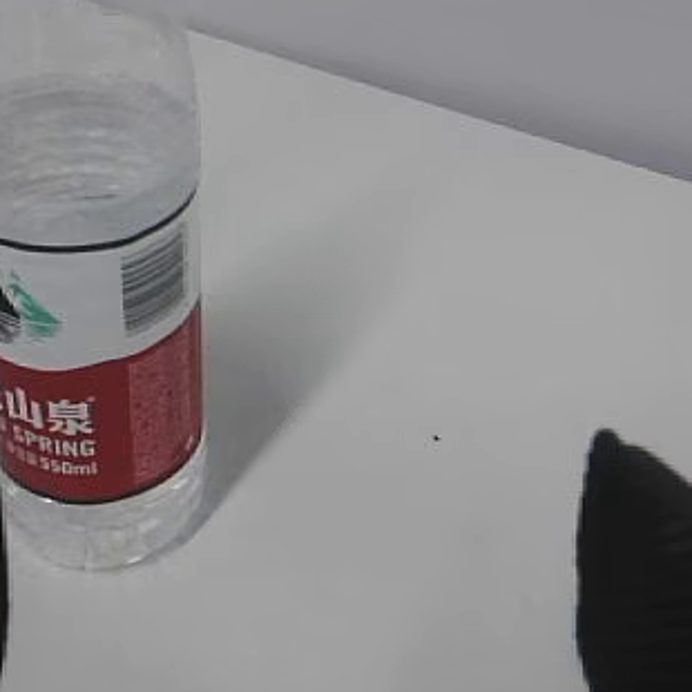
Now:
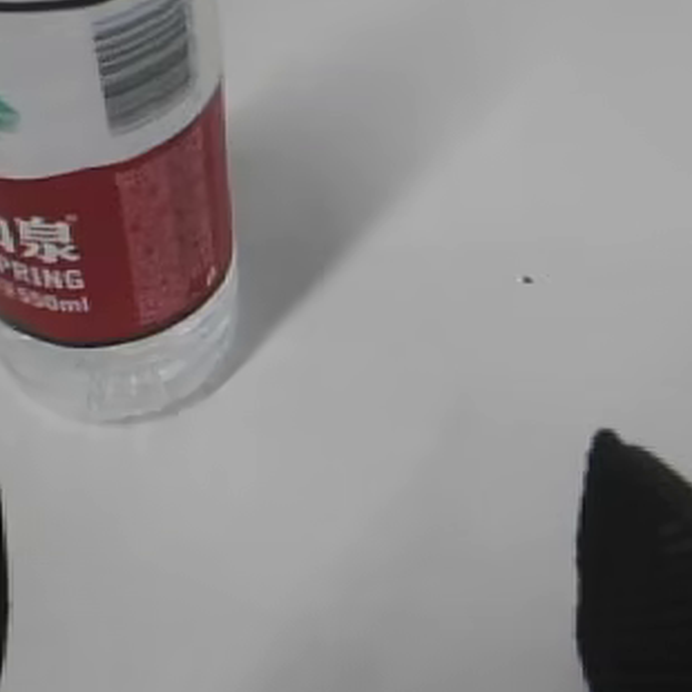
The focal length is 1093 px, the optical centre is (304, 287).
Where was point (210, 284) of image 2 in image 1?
[188, 449]
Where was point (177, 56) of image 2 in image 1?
[175, 278]
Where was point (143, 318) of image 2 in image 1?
[138, 477]
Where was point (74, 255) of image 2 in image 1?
[90, 428]
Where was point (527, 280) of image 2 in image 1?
[437, 438]
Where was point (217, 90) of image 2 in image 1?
[198, 302]
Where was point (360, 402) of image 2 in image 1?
[309, 545]
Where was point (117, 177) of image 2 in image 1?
[128, 366]
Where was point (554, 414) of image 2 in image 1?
[466, 547]
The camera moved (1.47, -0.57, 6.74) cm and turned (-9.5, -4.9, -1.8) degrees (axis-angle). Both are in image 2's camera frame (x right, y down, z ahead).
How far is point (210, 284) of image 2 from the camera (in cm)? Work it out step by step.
In image 1: (188, 449)
Lens distortion: small
Corrected for the turn = (188, 449) rotated by (9.5, 4.9, 1.8) degrees = (281, 264)
Parallax in x = 281 - 210 = 71 px
Pixels from centre = 281 - 304 = -23 px
Depth = (focal length * move right - pixels from centre * move ahead) / parallax = (1093 * 1.47 - (-23) * 6.74) / 71 = (1606.71 - (-155.02)) / 71 = 1761.73 / 71 = 24.8 cm
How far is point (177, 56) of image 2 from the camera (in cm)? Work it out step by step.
In image 1: (175, 278)
Lens distortion: small
Corrected for the turn = (175, 278) rotated by (9.5, 4.9, 1.8) degrees = (271, 93)
Parallax in x = 271 - 177 = 94 px
Pixels from centre = 271 - 304 = -33 px
Depth = (focal length * move right - pixels from centre * move ahead) / parallax = (1093 * 1.47 - (-33) * 6.74) / 94 = (1606.71 - (-222.42)) / 94 = 1829.13 / 94 = 19.5 cm
